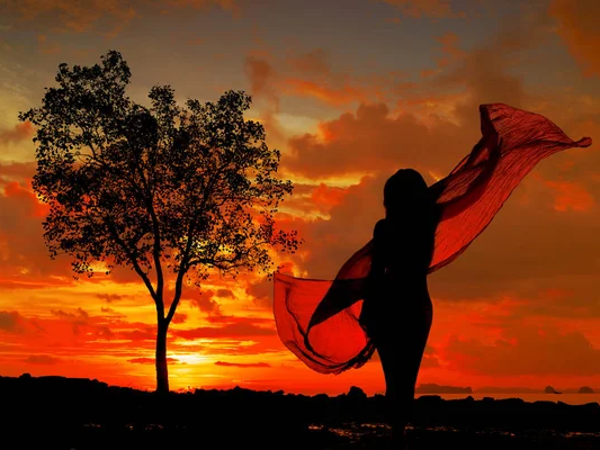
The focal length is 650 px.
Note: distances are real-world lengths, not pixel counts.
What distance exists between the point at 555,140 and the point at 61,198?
24633mm

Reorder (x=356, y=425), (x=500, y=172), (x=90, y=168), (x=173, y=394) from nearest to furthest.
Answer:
(x=500, y=172) → (x=356, y=425) → (x=173, y=394) → (x=90, y=168)

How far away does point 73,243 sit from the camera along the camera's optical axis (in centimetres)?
2971

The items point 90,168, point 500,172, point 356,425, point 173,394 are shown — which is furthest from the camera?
point 90,168

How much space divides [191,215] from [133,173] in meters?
3.41

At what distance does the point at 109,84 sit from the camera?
102 feet

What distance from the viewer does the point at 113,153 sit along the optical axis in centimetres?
3034

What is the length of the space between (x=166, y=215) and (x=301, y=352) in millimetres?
20435

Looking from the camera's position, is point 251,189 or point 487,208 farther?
point 251,189

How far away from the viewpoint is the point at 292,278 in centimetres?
1074

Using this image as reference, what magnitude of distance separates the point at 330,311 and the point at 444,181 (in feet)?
8.45

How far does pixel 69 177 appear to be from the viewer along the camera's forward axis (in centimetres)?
2994

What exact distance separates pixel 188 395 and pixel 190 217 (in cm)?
988

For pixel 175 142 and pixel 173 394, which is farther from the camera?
pixel 175 142

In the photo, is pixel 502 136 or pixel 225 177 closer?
pixel 502 136

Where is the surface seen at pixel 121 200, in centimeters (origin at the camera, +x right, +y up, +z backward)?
(-830, 112, -3009)

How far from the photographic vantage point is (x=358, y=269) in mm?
9673

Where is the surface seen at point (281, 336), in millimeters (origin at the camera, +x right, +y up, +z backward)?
(-299, -1857, -10765)

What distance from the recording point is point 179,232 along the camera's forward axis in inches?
1172

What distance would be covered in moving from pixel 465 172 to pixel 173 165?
74.1 ft

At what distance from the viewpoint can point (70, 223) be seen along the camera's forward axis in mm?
29975

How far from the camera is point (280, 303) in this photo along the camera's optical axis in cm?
1077

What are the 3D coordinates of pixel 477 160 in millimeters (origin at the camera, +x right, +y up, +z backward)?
(2700, 983, -9862)
